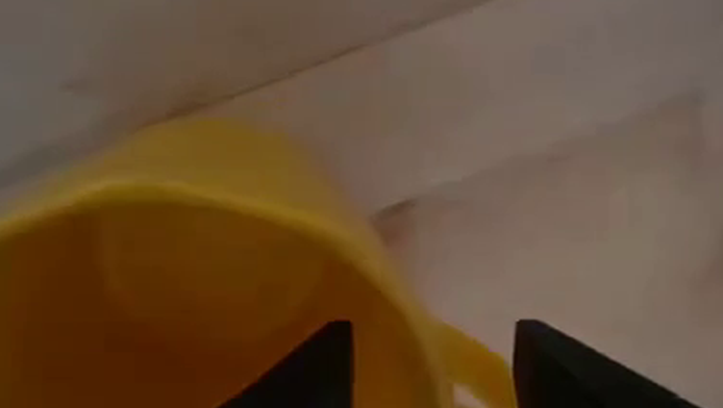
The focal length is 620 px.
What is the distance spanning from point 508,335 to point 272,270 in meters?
0.093

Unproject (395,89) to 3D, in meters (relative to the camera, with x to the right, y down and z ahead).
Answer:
(0.010, -0.032, 0.178)

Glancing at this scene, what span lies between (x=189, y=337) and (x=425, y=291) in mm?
76

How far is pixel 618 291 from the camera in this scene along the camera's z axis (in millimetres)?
216

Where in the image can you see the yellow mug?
[131, 353]

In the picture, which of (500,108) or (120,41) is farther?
(500,108)

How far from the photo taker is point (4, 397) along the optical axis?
4.50 inches

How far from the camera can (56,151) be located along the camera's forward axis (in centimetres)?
17.0

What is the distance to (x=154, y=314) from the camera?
0.167 meters

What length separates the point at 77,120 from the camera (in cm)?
16.8

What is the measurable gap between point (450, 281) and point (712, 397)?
13.2 cm

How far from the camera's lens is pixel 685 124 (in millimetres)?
197

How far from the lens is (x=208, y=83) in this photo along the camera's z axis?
0.558ft

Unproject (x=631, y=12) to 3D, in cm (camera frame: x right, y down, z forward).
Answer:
(7.9, -5.6, 18.1)

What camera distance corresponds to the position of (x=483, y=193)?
0.636 ft

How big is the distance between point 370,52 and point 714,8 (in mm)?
105

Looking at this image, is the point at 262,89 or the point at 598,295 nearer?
the point at 262,89
